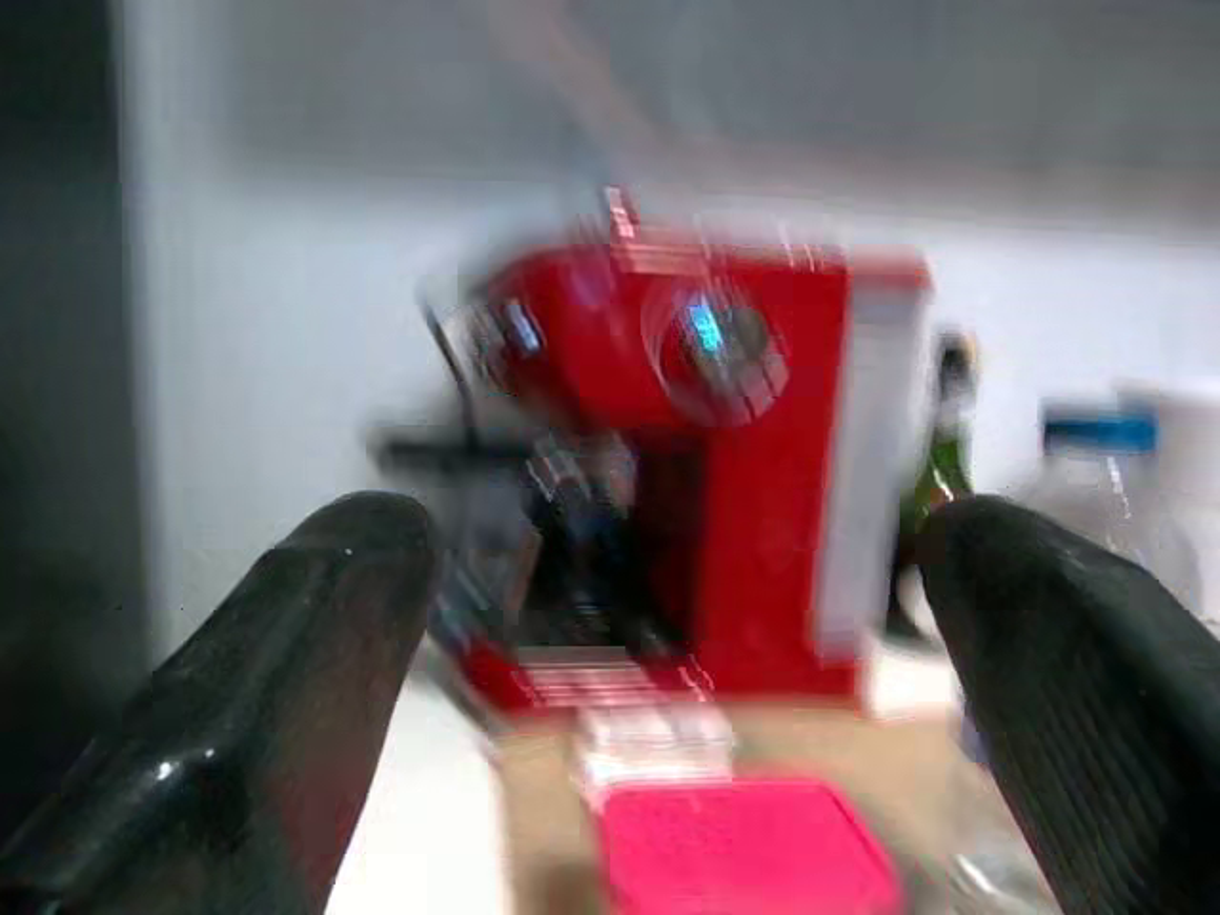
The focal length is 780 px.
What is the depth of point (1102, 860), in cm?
6.5
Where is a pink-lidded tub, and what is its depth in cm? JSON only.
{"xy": [738, 847], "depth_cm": 27.3}
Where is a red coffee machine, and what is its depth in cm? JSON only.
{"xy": [748, 370], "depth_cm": 42.3}
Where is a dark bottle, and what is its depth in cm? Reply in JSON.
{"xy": [942, 481], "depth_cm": 59.4}
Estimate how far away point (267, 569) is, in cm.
7.3
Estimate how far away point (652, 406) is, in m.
0.41
